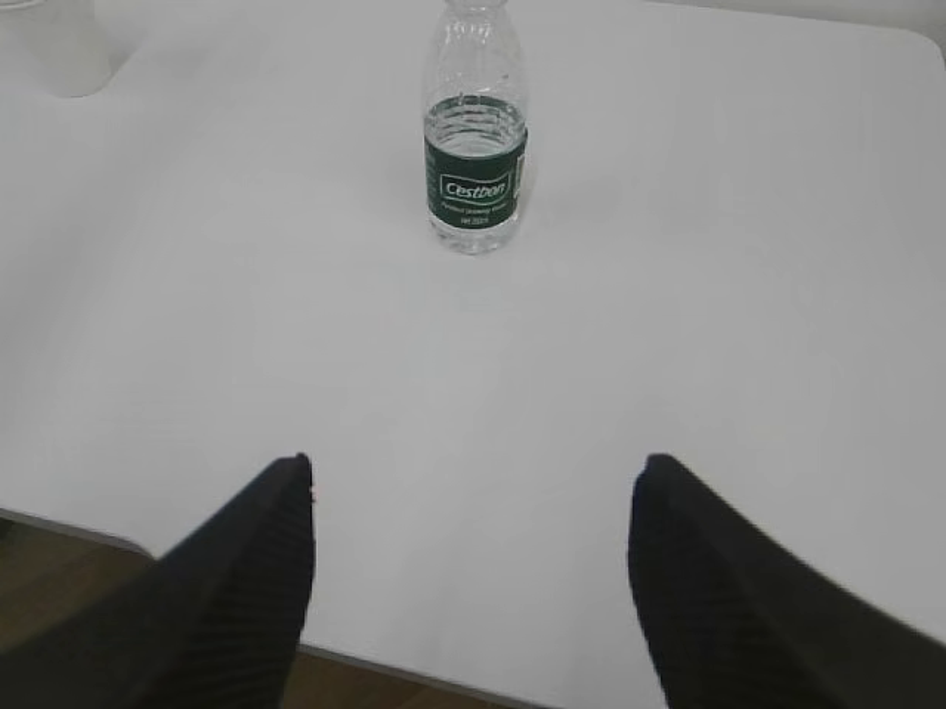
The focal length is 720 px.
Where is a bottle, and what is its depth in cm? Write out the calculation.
Pixel: (475, 74)
Endpoints: (424, 127), (525, 127)
Size in pixels = 525 - 424 = 101 px
True size ~ 5.7 cm
Distance from the camera = focal length * true size / size in pixels = 720 * 5.7 / 101 = 40.6 cm
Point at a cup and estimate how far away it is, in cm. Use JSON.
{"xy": [56, 30], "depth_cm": 53.1}
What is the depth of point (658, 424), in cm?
39.0
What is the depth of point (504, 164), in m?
0.41
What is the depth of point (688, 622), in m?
0.09
